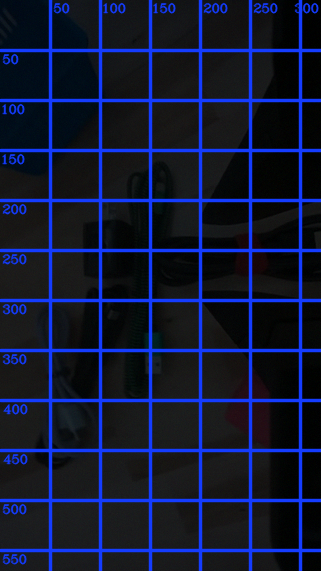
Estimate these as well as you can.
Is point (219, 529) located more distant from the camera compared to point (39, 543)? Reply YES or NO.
NO
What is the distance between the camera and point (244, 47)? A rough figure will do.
214 millimetres
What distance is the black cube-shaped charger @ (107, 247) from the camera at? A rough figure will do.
203 millimetres
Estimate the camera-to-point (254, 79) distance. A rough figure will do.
210 millimetres
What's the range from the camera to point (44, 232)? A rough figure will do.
255 millimetres
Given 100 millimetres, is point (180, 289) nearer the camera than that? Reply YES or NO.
NO
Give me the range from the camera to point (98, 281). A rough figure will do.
237 millimetres
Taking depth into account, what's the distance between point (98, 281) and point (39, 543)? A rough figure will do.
223 millimetres
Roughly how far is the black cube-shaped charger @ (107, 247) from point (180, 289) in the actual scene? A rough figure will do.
61 millimetres
